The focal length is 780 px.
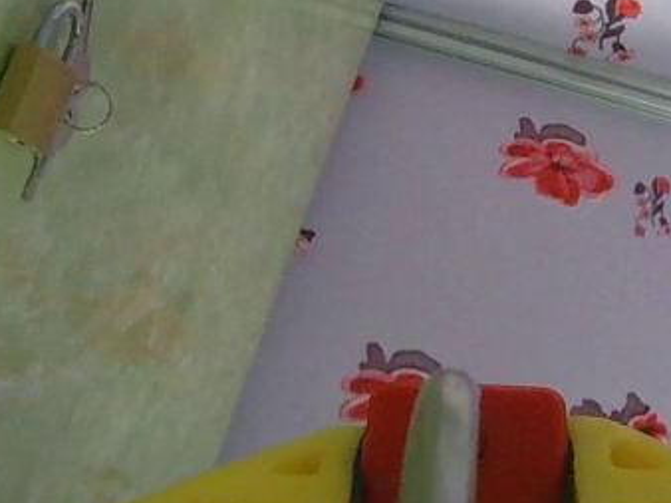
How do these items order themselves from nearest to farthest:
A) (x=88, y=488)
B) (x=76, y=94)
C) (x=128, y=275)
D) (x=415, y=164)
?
1. (x=76, y=94)
2. (x=128, y=275)
3. (x=88, y=488)
4. (x=415, y=164)

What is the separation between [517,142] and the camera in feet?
2.527

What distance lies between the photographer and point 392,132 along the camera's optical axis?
2.559 feet

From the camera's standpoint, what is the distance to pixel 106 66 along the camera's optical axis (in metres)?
0.270

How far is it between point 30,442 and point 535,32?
61.5cm

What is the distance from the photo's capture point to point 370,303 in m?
0.733

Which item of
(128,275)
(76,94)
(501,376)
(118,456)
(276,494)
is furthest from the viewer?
(501,376)

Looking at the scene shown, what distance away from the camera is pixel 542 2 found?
707mm

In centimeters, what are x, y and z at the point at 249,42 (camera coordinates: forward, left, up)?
(40.6, 4.4, 10.8)

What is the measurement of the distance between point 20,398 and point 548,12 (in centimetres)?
59.8

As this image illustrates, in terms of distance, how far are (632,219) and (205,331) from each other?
453 mm

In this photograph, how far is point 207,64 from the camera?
14.07 inches

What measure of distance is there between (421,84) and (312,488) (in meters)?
0.748

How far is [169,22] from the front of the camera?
306 mm

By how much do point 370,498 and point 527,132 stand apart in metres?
0.733

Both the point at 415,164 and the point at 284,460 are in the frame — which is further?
the point at 415,164

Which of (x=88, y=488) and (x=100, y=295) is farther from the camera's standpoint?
(x=88, y=488)

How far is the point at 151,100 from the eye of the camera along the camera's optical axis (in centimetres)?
31.4

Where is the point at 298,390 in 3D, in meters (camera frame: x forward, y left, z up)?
(0.714, 0.030, -0.121)

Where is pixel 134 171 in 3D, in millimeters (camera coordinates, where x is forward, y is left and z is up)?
(319, 78, 32)

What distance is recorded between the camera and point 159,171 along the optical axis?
1.128ft

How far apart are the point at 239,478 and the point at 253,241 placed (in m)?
0.466

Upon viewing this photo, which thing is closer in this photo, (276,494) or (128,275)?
(276,494)
